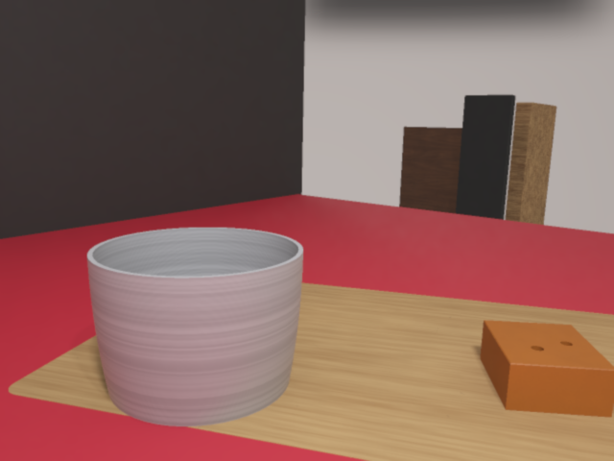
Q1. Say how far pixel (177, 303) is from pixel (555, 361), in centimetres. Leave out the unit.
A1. 19.6

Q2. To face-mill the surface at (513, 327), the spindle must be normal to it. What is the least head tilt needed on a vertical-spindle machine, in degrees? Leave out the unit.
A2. 0

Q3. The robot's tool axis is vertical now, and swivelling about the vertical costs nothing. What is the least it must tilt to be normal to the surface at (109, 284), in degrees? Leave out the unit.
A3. 89

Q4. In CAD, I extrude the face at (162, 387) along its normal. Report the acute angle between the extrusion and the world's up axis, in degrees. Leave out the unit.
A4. 83

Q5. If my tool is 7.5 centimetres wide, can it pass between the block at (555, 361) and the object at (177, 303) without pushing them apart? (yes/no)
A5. yes

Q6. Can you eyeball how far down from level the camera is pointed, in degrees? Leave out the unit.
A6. 12

